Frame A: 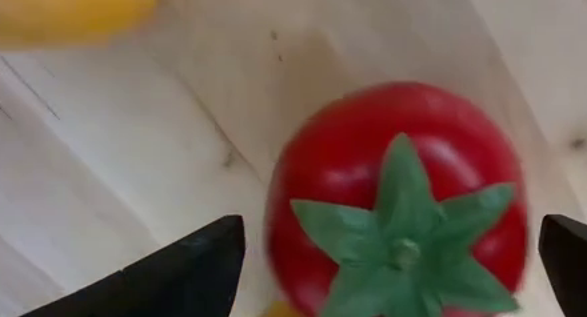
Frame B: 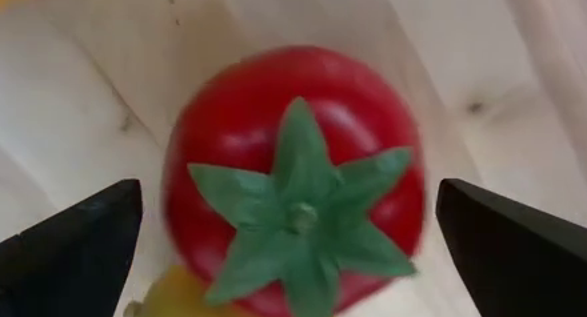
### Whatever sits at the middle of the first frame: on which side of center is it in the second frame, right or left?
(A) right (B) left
(B)

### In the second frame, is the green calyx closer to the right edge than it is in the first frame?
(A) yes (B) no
(B)

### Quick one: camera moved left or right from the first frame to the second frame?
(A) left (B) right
(B)

